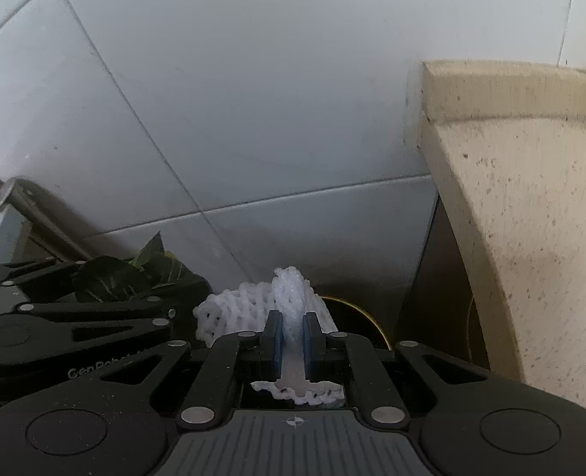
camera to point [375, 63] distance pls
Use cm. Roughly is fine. 18 cm
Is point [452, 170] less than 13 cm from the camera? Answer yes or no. No
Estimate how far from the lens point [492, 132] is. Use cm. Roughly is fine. 19 cm
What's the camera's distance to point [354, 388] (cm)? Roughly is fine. 7 cm
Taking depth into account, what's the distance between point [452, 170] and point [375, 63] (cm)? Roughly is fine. 8 cm
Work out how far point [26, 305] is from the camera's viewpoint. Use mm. 107 mm
